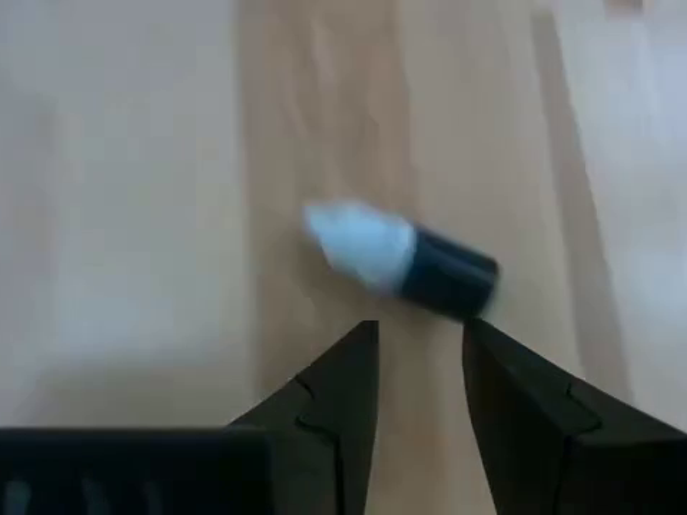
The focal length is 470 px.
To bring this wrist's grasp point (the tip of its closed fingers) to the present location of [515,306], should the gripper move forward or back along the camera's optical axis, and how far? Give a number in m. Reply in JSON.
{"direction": "forward", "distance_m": 0.022}

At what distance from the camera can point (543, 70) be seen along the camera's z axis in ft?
0.47

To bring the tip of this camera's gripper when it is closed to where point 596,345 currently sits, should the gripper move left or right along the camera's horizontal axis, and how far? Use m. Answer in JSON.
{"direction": "right", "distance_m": 0.056}

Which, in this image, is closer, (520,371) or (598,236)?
(520,371)

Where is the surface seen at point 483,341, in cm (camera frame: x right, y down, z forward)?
(2.8, 1.7, 9.0)

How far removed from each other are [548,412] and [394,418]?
0.07 meters

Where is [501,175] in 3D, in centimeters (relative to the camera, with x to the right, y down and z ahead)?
(4.7, -2.4, 13.5)

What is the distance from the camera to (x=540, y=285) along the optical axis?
0.432 feet

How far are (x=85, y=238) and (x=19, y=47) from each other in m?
0.05

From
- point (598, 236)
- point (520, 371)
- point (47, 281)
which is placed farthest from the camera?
point (598, 236)

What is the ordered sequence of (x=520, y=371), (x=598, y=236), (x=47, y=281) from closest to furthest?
(x=520, y=371) → (x=47, y=281) → (x=598, y=236)

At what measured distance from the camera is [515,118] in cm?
13.8

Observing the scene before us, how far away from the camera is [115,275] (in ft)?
0.38

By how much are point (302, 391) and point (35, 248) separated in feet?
0.27

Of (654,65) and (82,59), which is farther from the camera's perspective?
(654,65)

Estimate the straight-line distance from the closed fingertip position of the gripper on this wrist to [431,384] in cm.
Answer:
2.1

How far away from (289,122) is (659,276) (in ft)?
0.40

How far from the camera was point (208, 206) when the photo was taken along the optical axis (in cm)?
12.2

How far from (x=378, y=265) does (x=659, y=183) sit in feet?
0.34

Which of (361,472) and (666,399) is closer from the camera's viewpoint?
(361,472)

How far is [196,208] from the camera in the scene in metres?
0.12

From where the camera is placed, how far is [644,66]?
148 mm

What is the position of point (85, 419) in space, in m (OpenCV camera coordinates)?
(-0.059, 0.037, 0.111)

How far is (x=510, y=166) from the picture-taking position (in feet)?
0.45

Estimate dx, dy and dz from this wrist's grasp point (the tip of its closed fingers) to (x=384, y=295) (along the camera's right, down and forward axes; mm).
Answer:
(-8, -10, 17)

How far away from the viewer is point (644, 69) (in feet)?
0.49

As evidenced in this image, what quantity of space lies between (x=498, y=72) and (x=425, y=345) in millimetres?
86
